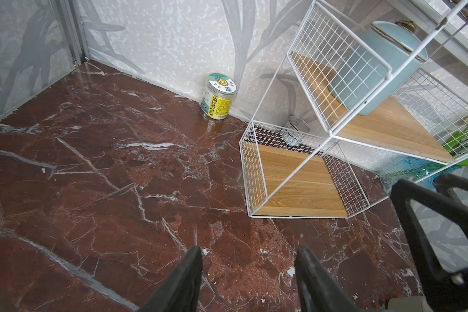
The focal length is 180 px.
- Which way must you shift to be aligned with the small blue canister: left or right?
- Right.
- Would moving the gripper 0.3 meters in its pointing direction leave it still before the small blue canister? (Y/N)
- N.
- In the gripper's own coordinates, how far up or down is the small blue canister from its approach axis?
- Up by 0.11 meters.
